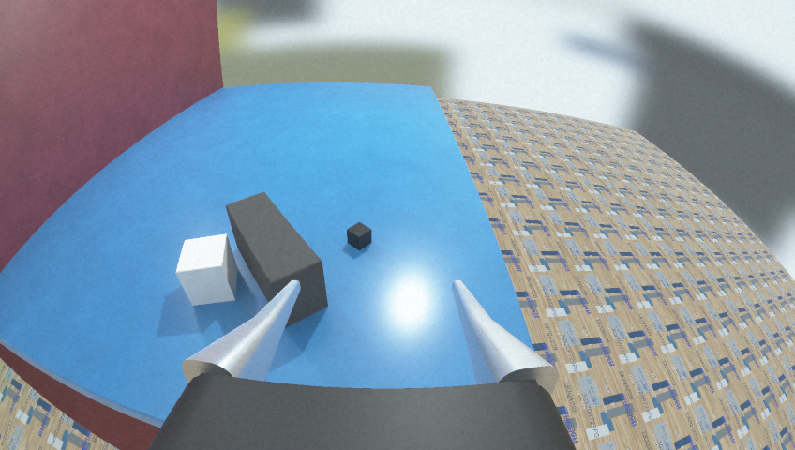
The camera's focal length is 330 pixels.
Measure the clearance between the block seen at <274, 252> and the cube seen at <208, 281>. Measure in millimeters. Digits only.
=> 10
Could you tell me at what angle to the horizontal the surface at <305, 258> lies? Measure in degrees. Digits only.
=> 0
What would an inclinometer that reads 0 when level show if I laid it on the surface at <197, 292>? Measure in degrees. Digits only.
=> 90
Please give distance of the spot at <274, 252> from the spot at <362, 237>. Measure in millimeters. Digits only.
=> 110
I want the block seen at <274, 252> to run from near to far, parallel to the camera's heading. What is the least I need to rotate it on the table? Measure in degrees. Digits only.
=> 42
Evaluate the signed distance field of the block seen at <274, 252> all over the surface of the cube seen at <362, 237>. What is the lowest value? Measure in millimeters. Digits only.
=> 64
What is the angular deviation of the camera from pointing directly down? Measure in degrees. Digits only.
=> 53
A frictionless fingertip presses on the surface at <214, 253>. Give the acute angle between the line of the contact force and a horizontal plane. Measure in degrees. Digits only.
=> 90
